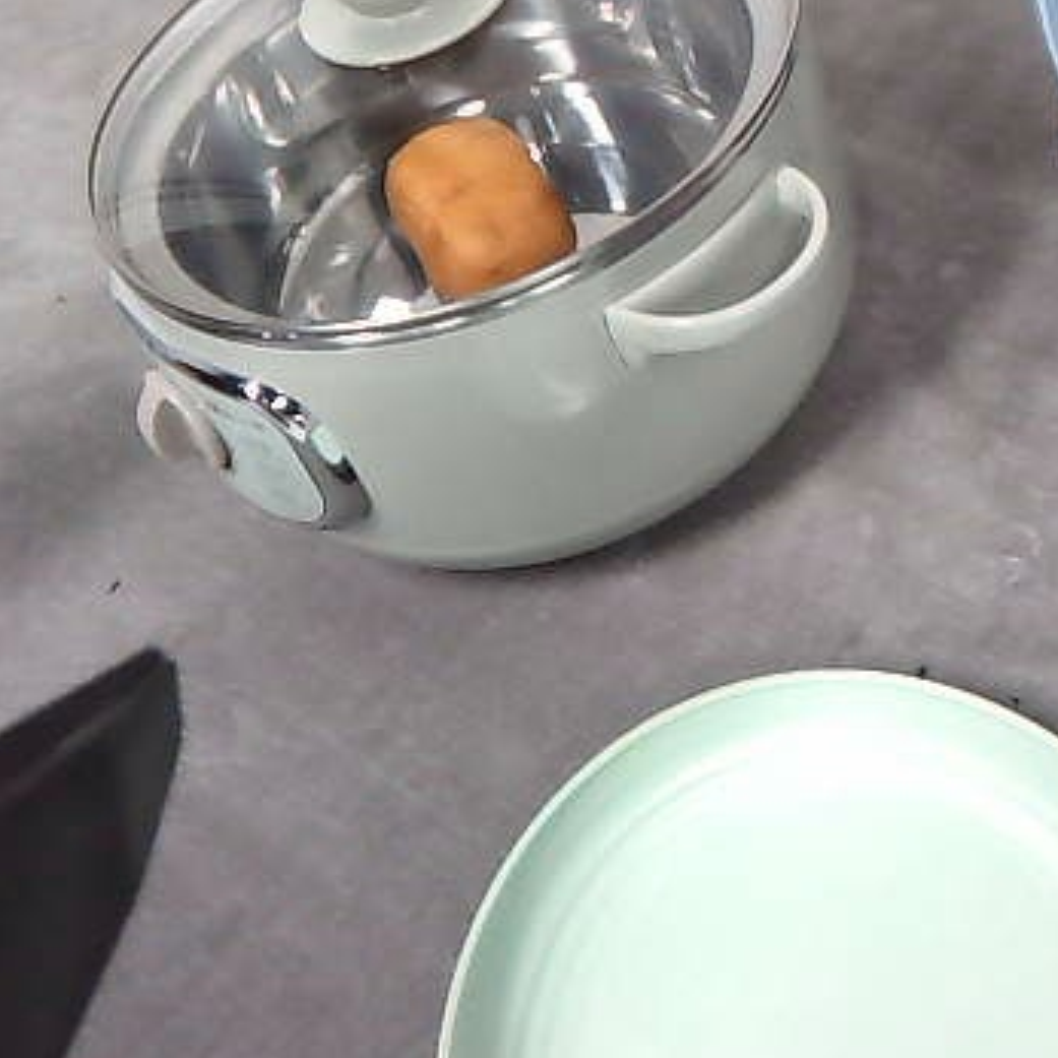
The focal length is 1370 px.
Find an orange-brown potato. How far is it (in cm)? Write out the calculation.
Location: (486, 218)
Opposite edges: (413, 239), (538, 168)
Apparent size = sqrt((538 - 413)^2 + (239 - 168)^2) = 144 px
True size ≈ 4.9 cm
Depth = focal length * true size / apparent size = 1370 * 4.9 / 144 = 46.6 cm
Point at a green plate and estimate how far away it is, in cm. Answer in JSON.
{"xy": [830, 882], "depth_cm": 37.8}
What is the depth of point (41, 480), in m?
0.57
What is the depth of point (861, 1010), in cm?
35.6
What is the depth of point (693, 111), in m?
0.51
